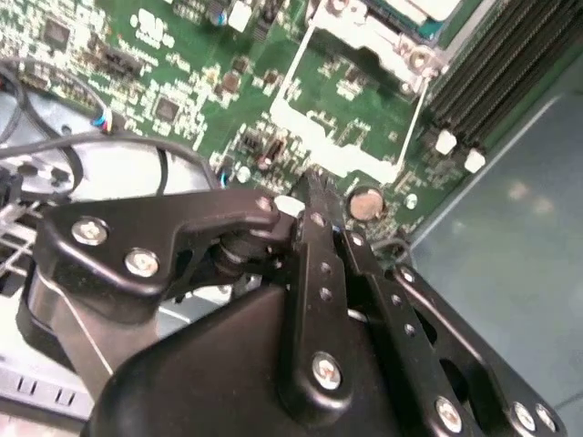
Prompt: which one closer to camera, the surface at (352,238) or the surface at (111,297)?
[A] the surface at (352,238)
[B] the surface at (111,297)
Response: B

Prompt: what's the gap in depth from the surface at (455,340) to the surface at (369,42)
[A] 39 mm
[B] 23 mm
[C] 108 mm
[D] 65 mm
Response: D

Prompt: is the surface at (169,158) behind the surface at (112,23) depth-wise
[A] Yes
[B] No
Response: A

Prompt: the surface at (455,229) further than 100 mm from cam
[A] No
[B] Yes
Response: B

